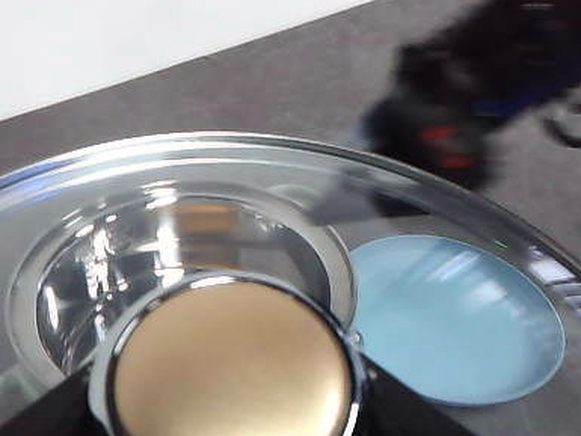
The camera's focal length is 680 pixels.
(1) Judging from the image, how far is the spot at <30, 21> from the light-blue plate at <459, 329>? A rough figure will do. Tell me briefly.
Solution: Between the spot at <30, 21> and the light-blue plate at <459, 329>, the distance is 59cm.
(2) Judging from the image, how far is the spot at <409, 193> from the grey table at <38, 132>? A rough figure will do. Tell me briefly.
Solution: Between the spot at <409, 193> and the grey table at <38, 132>, the distance is 71cm.
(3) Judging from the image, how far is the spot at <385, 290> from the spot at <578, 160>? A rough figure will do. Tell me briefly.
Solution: Between the spot at <385, 290> and the spot at <578, 160>, the distance is 37cm.
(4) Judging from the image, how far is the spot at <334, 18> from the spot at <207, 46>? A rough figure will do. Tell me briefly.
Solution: Between the spot at <334, 18> and the spot at <207, 46>, the distance is 21cm.
